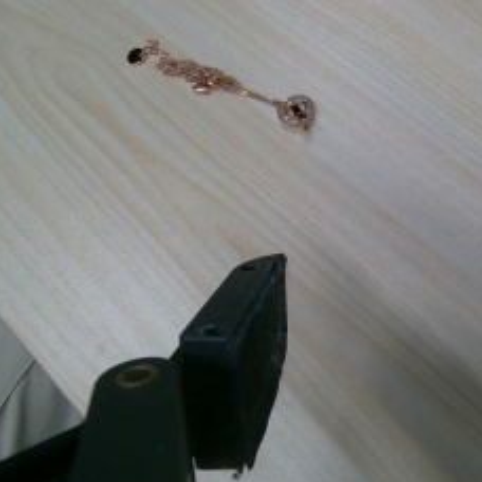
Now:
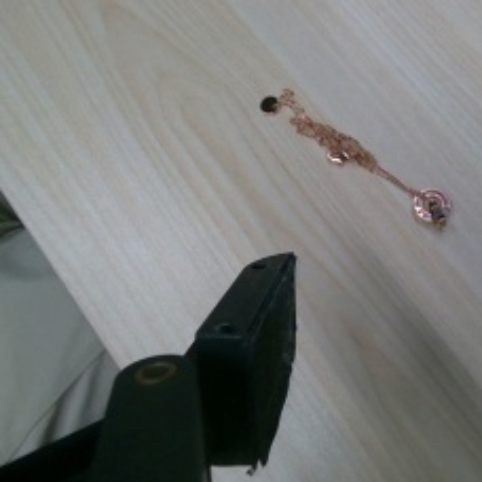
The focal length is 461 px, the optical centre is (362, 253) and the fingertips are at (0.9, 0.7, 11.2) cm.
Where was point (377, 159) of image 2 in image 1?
[240, 81]
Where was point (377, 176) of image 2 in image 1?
[242, 96]
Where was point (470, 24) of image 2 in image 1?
out of view
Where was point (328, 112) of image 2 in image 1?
[191, 51]
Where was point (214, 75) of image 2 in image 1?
[83, 42]
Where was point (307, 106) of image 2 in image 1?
[171, 50]
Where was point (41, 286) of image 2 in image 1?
out of view
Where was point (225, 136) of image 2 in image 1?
[97, 92]
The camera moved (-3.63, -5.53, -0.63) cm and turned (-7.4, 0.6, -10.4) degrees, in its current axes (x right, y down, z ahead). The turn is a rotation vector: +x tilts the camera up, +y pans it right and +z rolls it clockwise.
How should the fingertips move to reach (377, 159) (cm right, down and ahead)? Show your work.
Same point in image 1: (240, 81)
Lens distortion: small
Without the rotation = (240, 81) rotated by (7.4, -0.6, 10.4) degrees = (268, -12)
Disparity in y = -12 - 159 = -171 px
Pixels from centre = -12 - 253 = -265 px
Depth = (focal length * move down - pixels from centre * move ahead) / disparity = (461 * (-5.53) - (-265) * (-0.63)) / (-171) = (-2549.33 - 166.95) / (-171) = -2716.28 / (-171) = 15.9 cm
Right of the camera = (x - centre x) * depth / focal length = (377 - 362) * 15.9 / 461 = 0.5 cm
Down from the camera = (y - centre y) * depth / focal length = (159 - 253) * 15.9 / 461 = -3.2 cm
From the fingertips = (right, down, depth) - fingertips = (0.5, -3.2, 15.9) - (0.9, 0.7, 11.2) = (-0.4, -3.9, 4.7) cm
Is that point where the fingertips would close? no
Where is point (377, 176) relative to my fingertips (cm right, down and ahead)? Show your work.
Same point in image 1: (242, 96)
Lens distortion: small
Without the rotation = (242, 96) rotated by (7.4, -0.6, 10.4) degrees = (268, 5)
Disparity in y = 5 - 176 = -171 px
Pixels from centre = 5 - 253 = -248 px
Depth = (focal length * move down - pixels from centre * move ahead) / disparity = (461 * (-5.53) - (-248) * (-0.63)) / (-171) = (-2549.33 - 156.24) / (-171) = -2705.57 / (-171) = 15.8 cm
Right of the camera = (x - centre x) * depth / focal length = (377 - 362) * 15.8 / 461 = 0.5 cm
Down from the camera = (y - centre y) * depth / focal length = (176 - 253) * 15.8 / 461 = -2.6 cm
From the fingertips = (right, down, depth) - fingertips = (0.5, -2.6, 15.8) - (0.9, 0.7, 11.2) = (-0.4, -3.3, 4.6) cm
Is that point where the fingertips would close? no
